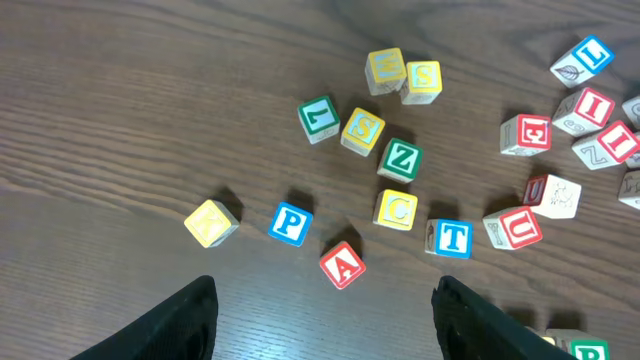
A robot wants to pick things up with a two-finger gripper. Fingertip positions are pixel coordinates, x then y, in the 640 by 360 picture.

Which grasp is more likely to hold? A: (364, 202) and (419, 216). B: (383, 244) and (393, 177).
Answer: A

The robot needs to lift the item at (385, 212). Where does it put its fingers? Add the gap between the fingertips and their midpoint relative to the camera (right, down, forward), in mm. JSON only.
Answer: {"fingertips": [[364, 204], [419, 218]], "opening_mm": 52, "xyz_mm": [64, 29, 301]}

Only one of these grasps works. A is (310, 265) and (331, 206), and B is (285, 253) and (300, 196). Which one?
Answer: B

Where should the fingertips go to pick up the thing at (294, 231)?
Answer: [[267, 213], [319, 236]]

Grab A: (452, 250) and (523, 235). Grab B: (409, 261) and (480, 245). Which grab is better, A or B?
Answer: B

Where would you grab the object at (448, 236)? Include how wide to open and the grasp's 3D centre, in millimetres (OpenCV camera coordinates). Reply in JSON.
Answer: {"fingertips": [[430, 275], [450, 201]], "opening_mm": 70, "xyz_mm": [108, 53, 297]}

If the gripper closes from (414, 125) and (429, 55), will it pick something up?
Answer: Yes

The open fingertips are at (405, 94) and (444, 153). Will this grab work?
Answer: No

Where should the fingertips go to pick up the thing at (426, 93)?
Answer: [[391, 109], [406, 55]]

